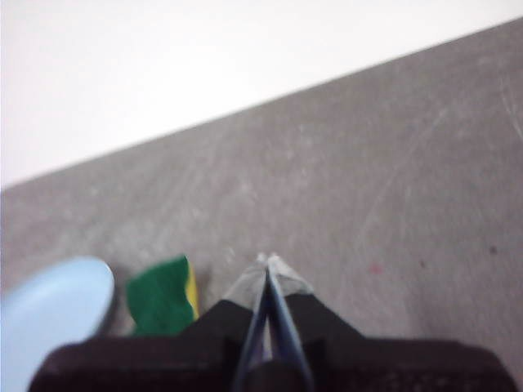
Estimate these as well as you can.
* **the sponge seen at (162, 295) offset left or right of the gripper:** 0.094 metres to the left
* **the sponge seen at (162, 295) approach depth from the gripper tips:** 0.164 metres
